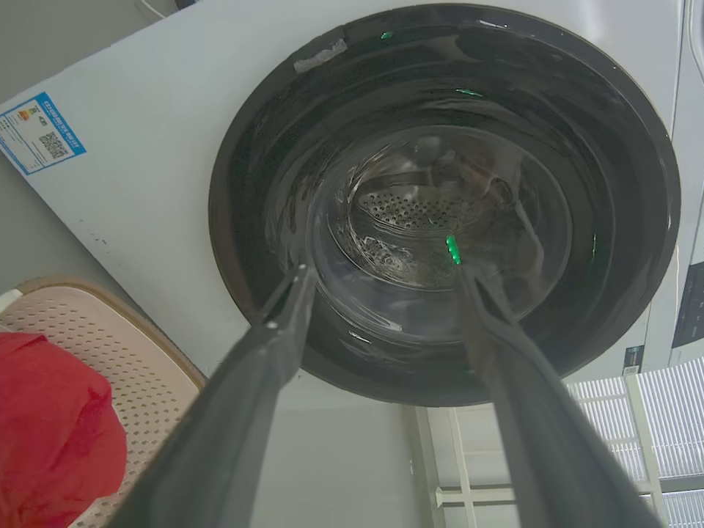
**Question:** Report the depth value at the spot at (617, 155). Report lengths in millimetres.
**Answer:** 305 mm

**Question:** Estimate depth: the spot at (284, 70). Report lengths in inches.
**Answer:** 12.2 in

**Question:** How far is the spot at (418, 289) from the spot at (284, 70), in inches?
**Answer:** 13.3 in

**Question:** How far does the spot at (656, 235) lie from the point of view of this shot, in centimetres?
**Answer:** 33.4 cm

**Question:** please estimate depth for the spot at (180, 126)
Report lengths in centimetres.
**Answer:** 39.7 cm

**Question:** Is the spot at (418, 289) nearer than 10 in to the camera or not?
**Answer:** no

